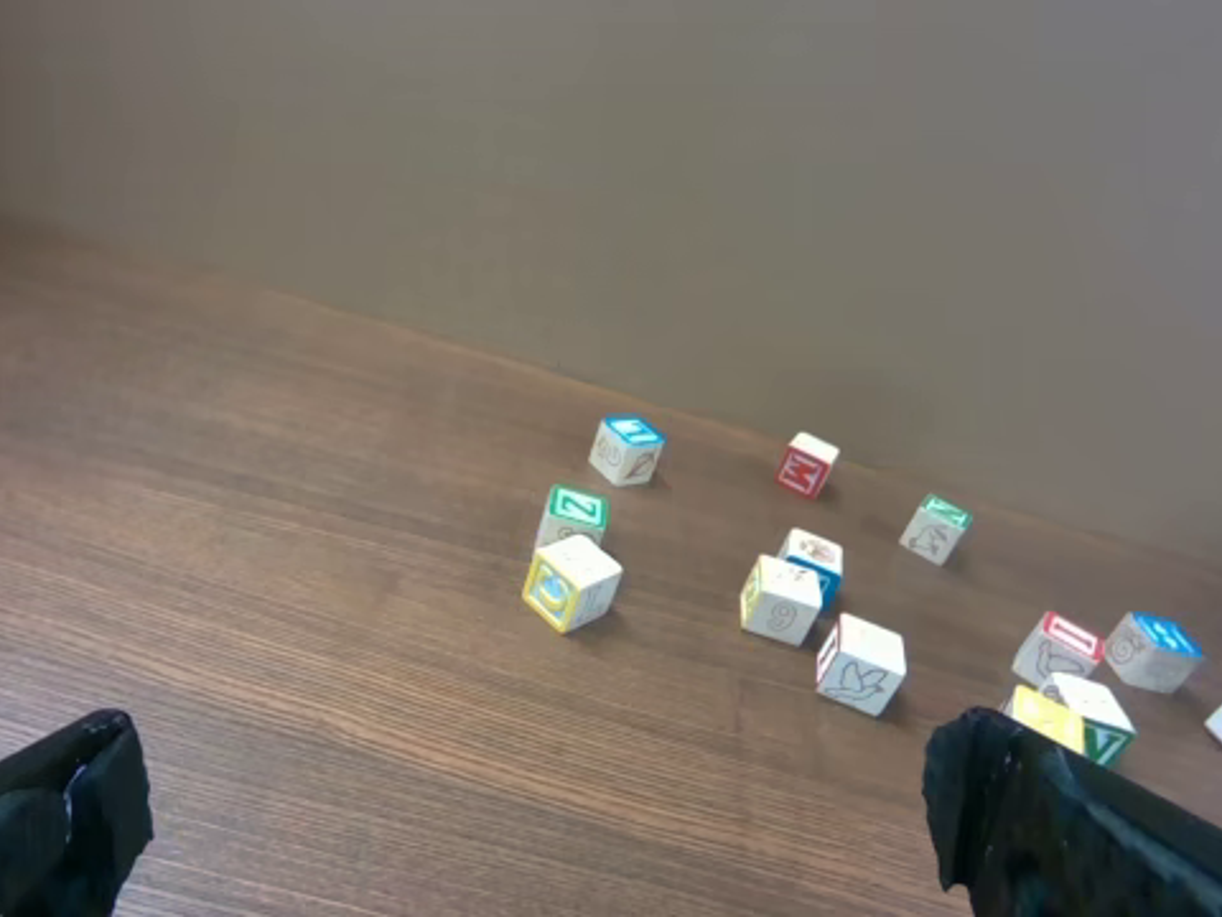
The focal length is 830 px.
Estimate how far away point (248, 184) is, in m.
0.598
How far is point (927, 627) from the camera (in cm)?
45.9
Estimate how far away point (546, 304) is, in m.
0.611
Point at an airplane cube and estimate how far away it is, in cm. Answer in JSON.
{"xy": [864, 650], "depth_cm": 37.5}
